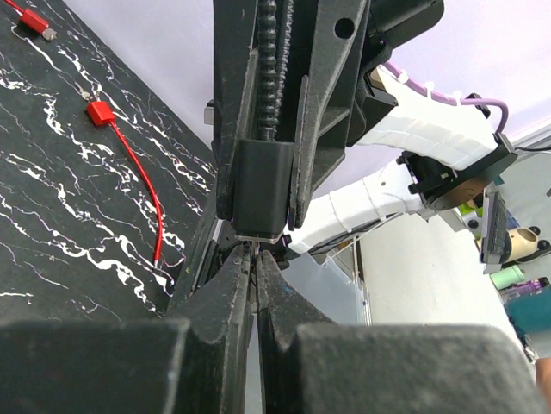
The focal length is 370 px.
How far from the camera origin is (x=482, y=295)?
246.3 centimetres

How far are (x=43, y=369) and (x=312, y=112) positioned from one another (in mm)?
123

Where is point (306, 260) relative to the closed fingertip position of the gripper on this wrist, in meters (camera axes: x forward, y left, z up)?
(0.757, -0.085, -0.111)

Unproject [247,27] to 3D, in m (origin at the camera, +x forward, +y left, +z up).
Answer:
(0.150, 0.011, 0.072)

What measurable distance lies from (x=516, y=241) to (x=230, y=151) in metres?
3.03

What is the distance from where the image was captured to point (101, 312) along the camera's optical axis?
425 millimetres

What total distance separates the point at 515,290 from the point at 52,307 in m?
2.78

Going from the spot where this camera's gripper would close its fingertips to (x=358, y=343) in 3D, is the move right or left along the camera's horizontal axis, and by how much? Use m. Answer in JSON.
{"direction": "right", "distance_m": 0.017}

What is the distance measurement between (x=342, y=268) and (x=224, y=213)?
96.5 centimetres

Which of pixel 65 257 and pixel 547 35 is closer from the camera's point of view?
pixel 65 257

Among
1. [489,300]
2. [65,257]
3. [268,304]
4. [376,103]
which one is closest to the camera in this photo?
[268,304]

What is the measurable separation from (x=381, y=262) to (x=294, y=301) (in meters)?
3.29

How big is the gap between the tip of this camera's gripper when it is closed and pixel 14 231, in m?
0.36

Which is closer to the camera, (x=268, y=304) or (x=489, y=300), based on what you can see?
(x=268, y=304)

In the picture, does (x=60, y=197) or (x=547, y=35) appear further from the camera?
(x=547, y=35)

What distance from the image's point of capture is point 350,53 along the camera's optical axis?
169 millimetres

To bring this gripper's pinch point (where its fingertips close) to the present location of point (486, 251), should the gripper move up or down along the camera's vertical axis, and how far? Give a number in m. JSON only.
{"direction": "down", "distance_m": 0.069}

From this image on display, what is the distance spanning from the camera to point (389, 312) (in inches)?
110.55

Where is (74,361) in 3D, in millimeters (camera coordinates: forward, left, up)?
(30, 17, -13)

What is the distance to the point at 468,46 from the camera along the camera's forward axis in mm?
653

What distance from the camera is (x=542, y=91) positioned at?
69.3 cm

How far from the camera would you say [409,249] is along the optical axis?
3.12 metres

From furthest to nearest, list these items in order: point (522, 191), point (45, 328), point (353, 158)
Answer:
point (522, 191), point (353, 158), point (45, 328)

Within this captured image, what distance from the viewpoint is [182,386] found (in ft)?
0.13

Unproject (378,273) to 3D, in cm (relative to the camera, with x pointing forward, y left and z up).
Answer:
(314.7, -85.6, -55.7)

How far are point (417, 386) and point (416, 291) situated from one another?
300.6 cm

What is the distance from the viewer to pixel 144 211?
1.812 ft
